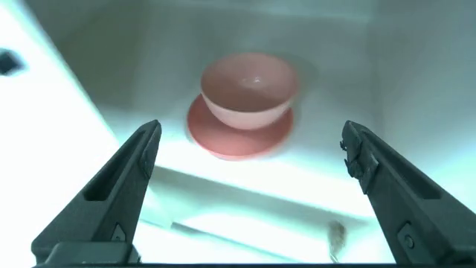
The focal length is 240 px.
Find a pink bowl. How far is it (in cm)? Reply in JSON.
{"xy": [250, 85], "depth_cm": 40.0}
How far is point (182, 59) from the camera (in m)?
0.489
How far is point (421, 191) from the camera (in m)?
0.080
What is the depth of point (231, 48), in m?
0.500
